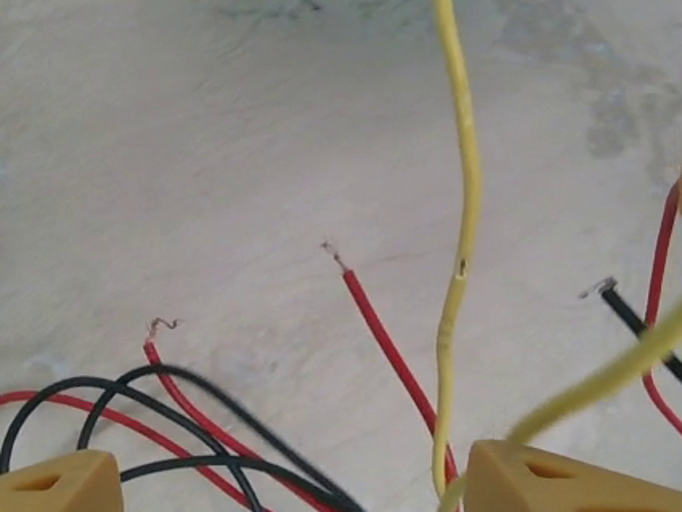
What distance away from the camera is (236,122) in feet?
0.922

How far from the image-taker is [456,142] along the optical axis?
1.133 ft

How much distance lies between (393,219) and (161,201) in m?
0.114

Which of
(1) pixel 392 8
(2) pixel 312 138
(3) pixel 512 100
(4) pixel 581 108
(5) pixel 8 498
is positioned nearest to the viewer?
(5) pixel 8 498

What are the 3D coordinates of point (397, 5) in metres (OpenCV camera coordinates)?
(0.031, -0.142, 0.356)

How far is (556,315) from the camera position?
342mm

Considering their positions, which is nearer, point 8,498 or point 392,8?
point 8,498

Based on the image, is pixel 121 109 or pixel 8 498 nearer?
pixel 8 498

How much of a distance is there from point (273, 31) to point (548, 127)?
18.0cm

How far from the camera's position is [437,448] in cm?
27.5

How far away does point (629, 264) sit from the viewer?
385 millimetres

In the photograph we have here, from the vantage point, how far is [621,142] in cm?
42.0

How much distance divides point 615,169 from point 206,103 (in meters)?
0.267

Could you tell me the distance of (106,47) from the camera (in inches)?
10.23

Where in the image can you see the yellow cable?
(466, 183)

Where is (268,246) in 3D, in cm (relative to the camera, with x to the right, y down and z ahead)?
(-3.2, -0.4, 27.0)

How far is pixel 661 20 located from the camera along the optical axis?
0.495 meters

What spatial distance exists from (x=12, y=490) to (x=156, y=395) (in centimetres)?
15.8
